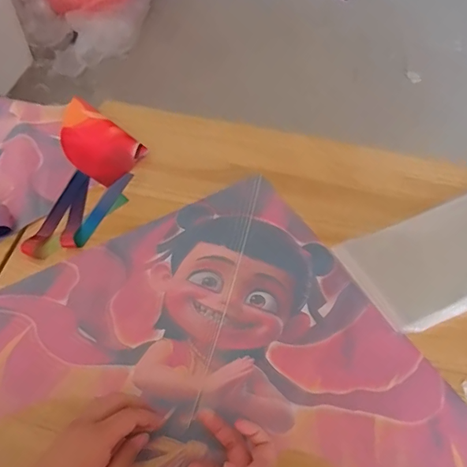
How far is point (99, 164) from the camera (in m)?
0.667
